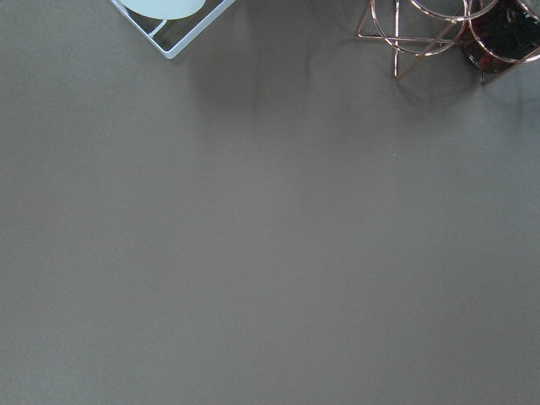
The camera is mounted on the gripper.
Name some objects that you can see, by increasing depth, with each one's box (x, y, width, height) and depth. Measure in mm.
dark red glass jar: [462, 0, 78, 73], 331 mm
white metal rack: [110, 0, 125, 59], 396 mm

